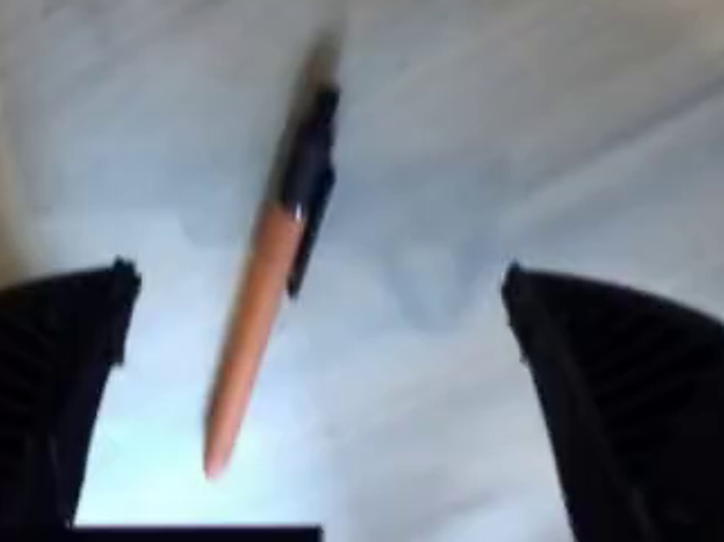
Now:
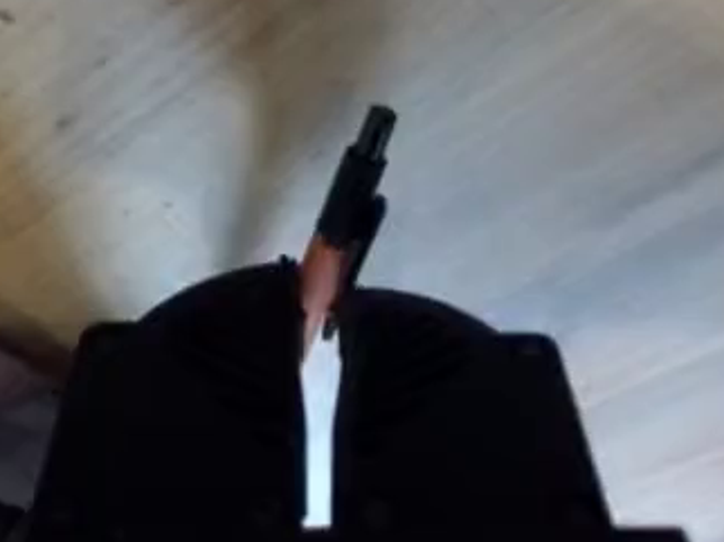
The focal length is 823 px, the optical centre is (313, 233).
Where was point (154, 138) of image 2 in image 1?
[97, 95]
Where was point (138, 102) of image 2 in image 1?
[83, 57]
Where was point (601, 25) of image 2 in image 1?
[532, 10]
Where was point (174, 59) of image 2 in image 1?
[124, 16]
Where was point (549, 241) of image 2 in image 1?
[472, 212]
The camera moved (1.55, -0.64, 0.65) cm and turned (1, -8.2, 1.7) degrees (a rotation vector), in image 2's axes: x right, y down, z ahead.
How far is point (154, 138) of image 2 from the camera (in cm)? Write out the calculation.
Same point in image 1: (97, 95)
Lens distortion: small
Corrected for the turn = (97, 95) rotated by (-1, 8.2, -1.7) degrees = (216, 118)
Shift in x = 216 - 154 = 62 px
Pixels from centre = 216 - 313 = -97 px
Depth = (focal length * move right - pixels from centre * move ahead) / shift = (823 * 1.55 - (-97) * 0.65) / 62 = (1275.65 - (-63.05)) / 62 = 1338.7 / 62 = 21.6 cm
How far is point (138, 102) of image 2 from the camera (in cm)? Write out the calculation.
Same point in image 1: (83, 57)
Lens distortion: small
Corrected for the turn = (83, 57) rotated by (-1, 8.2, -1.7) degrees = (202, 82)
Shift in x = 202 - 138 = 64 px
Pixels from centre = 202 - 313 = -111 px
Depth = (focal length * move right - pixels from centre * move ahead) / shift = (823 * 1.55 - (-111) * 0.65) / 64 = (1275.65 - (-72.15)) / 64 = 1347.8 / 64 = 21.1 cm
